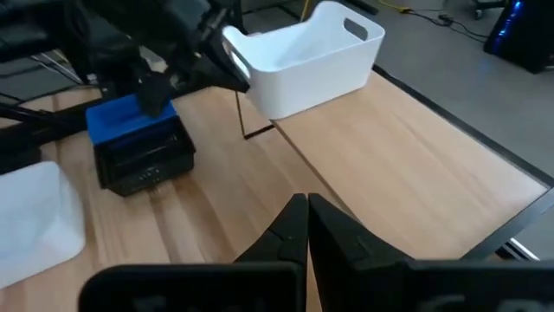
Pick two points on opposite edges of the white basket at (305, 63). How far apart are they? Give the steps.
Actual span ~ 18.9 cm
Edges: (244, 75), (381, 39)
Apparent span = sqrt((381 - 244)**2 + (75 - 39)**2) = 142 px
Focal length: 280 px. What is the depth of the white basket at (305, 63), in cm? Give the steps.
Depth = focal length * actual span / apparent span = 280 * 18.9 / 142 = 37.3 cm
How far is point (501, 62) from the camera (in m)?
2.33
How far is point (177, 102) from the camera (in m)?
0.67
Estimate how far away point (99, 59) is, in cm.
51.8
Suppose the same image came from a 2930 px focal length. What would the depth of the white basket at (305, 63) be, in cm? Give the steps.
Depth = focal length * actual span / apparent span = 2930 * 18.9 / 142 = 390.0 cm
